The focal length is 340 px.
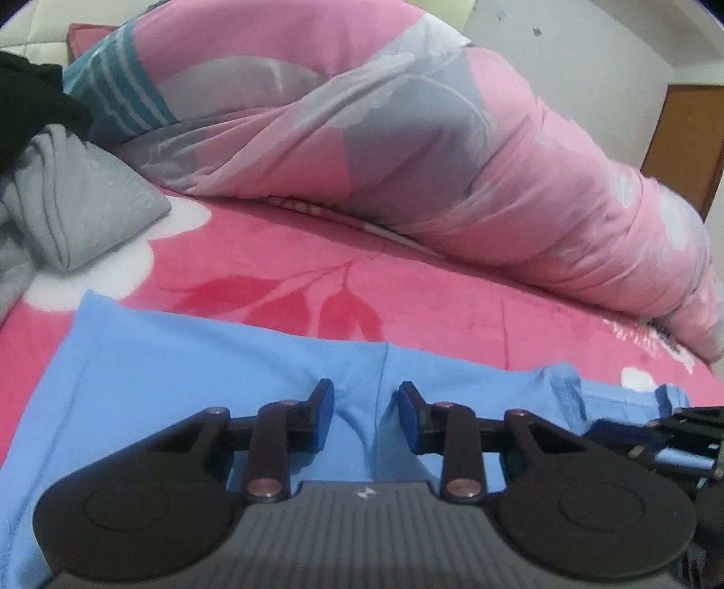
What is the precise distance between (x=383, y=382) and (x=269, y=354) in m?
0.06

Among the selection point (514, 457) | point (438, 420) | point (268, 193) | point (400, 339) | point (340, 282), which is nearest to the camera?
point (514, 457)

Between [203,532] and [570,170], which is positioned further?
[570,170]

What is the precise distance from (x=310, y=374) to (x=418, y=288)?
14.3 cm

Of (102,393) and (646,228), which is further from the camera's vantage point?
(646,228)

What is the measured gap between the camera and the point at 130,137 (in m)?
0.27

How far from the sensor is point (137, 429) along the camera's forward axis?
0.344ft

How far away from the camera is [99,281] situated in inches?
6.36

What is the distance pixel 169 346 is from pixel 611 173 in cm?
48.1

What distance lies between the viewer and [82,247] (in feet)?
0.51

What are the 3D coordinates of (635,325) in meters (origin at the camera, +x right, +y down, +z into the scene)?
(0.446, 0.025, 0.424)

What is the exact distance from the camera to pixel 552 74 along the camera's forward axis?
1.60 meters

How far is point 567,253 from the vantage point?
324 mm

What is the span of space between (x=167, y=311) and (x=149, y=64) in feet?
0.87

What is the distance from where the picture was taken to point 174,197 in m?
0.27

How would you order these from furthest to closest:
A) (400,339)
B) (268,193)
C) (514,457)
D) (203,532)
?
(268,193) > (400,339) > (514,457) > (203,532)

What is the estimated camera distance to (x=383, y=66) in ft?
0.78

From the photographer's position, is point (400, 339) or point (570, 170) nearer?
point (400, 339)

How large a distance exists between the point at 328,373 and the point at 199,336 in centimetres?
6.8

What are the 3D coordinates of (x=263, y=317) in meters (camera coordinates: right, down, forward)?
(-0.058, 0.005, 0.189)

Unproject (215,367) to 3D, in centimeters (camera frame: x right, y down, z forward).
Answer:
(-6.9, 2.7, 14.7)

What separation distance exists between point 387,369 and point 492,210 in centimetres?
20.4

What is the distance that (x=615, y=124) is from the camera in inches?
64.81
